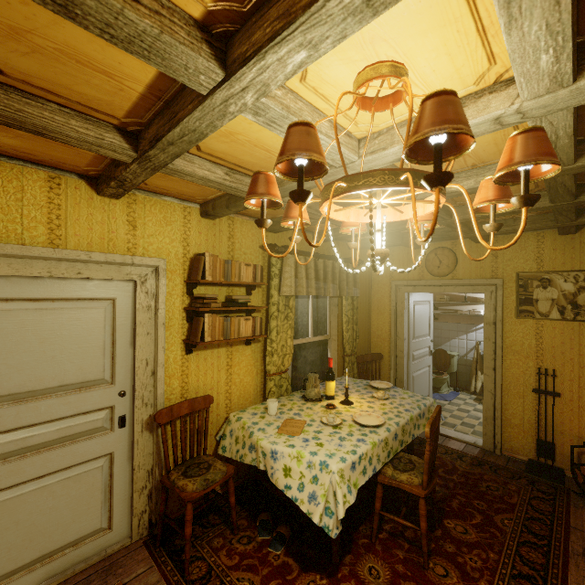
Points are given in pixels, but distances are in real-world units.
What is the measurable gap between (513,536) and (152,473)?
10.4ft

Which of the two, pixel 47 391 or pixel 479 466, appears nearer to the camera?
pixel 47 391

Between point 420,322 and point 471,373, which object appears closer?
point 420,322

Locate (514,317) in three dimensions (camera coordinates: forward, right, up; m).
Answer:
(3.77, 2.86, -0.32)

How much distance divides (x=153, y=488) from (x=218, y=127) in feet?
9.29

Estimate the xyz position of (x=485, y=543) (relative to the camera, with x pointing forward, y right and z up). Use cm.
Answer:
(244, 161, -210)

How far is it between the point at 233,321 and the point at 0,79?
2074mm

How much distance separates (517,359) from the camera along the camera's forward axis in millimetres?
3742

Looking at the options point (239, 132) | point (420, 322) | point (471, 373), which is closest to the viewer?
point (239, 132)

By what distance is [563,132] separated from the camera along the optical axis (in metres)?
1.31

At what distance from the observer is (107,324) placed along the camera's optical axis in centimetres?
232

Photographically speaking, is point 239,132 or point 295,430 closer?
point 239,132

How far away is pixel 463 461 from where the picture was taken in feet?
12.0

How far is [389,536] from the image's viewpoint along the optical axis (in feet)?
8.21

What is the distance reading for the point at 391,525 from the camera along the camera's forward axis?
8.61 ft

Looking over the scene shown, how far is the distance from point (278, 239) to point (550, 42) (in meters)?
2.87

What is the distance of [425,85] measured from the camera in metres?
1.19

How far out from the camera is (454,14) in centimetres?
89

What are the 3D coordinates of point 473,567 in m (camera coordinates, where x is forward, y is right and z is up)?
(2.23, 1.37, -2.09)

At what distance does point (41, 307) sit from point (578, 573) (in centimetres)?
438

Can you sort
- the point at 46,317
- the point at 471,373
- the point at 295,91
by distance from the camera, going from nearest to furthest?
the point at 295,91 < the point at 46,317 < the point at 471,373

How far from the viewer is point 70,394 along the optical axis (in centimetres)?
215

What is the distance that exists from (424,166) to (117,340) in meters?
2.63
